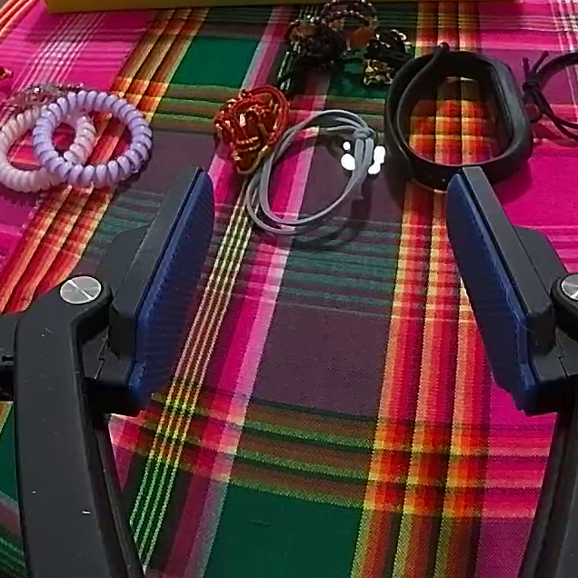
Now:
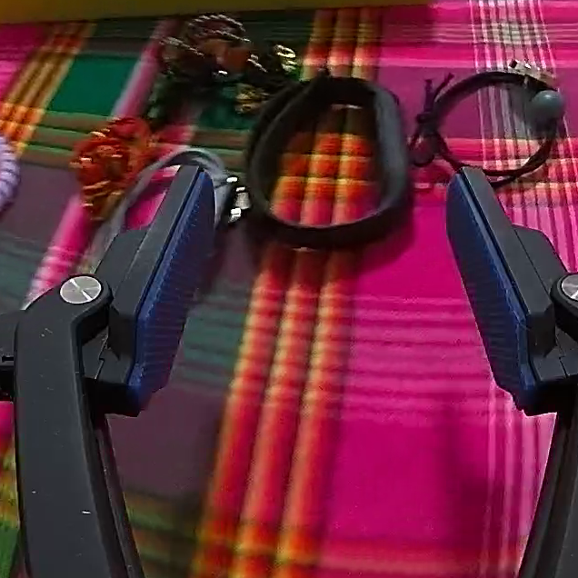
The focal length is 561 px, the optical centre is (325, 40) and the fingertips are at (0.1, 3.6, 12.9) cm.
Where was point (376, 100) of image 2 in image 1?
[493, 69]
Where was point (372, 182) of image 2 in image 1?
[491, 137]
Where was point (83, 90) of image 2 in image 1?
[205, 66]
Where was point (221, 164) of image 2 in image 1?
[365, 124]
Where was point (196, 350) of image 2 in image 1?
[354, 279]
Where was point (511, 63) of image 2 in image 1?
out of view
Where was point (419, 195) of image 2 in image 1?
[533, 146]
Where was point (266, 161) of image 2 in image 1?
[403, 120]
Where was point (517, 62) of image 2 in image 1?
out of view
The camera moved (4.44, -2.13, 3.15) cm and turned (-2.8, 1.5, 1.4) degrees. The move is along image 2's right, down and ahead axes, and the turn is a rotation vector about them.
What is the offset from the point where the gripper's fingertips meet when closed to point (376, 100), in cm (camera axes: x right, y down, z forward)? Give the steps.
Same point in image 1: (493, 69)
Lens distortion: small
With the camera's turn undone = (493, 69) rotated by (2.8, -1.5, -1.4) degrees = (477, 38)
Shift in x = 477 - 376 = 101 px
Pixels from centre = 477 - 325 = 152 px
Depth = (focal length · move right - pixels from centre · move ahead) / shift = (561 · 4.44 - 152 · 3.15) / 101 = (2490.84 - 478.8) / 101 = 2012.04 / 101 = 19.9 cm
Right of the camera = (x - centre x) · depth / focal length = (376 - 325) · 19.9 / 561 = 1.8 cm
Down from the camera = (y - centre y) · depth / focal length = (100 - 40) · 19.9 / 561 = 2.1 cm
Offset = (right, down, depth) - fingertips = (1.8, 2.1, 19.9) - (0.1, 3.6, 12.9) = (1.7, -1.5, 7.0) cm
Between the fingers? no
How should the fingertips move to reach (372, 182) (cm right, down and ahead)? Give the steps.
Same point in image 1: (491, 137)
Lens distortion: small
With the camera's turn undone = (491, 137) rotated by (2.8, -1.5, -1.4) degrees = (476, 105)
Shift in x = 476 - 372 = 104 px
Pixels from centre = 476 - 325 = 151 px
Depth = (focal length · move right - pixels from centre · move ahead) / shift = (561 · 4.44 - 151 · 3.15) / 104 = (2490.84 - 475.65) / 104 = 2015.19 / 104 = 19.4 cm
Right of the camera = (x - centre x) · depth / focal length = (372 - 325) · 19.4 / 561 = 1.6 cm
Down from the camera = (y - centre y) · depth / focal length = (182 - 40) · 19.4 / 561 = 4.9 cm
Offset = (right, down, depth) - fingertips = (1.6, 4.9, 19.4) - (0.1, 3.6, 12.9) = (1.5, 1.3, 6.5) cm
Between the fingers? no
